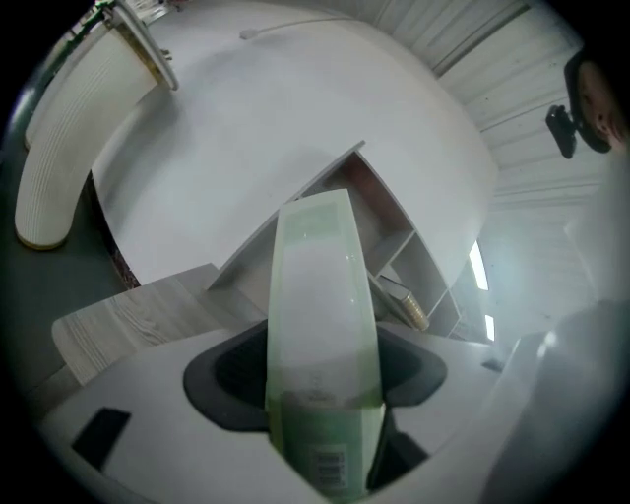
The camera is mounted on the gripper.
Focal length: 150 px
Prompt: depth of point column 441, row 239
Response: The z-distance from the camera to point column 441, row 239 is 61.8 cm.

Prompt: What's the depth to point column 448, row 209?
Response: The distance from the camera to point column 448, row 209 comes out to 61.6 cm.

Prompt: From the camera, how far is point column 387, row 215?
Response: Point column 387, row 215 appears at a camera distance of 47.5 cm.

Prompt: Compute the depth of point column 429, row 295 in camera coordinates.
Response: Point column 429, row 295 has a depth from the camera of 51.6 cm.

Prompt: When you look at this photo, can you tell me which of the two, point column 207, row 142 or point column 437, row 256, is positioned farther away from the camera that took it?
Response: Measured from the camera, the farther of point column 207, row 142 and point column 437, row 256 is point column 437, row 256.

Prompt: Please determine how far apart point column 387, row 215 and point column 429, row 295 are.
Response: Point column 429, row 295 lies at a distance from point column 387, row 215 of about 38.4 cm.

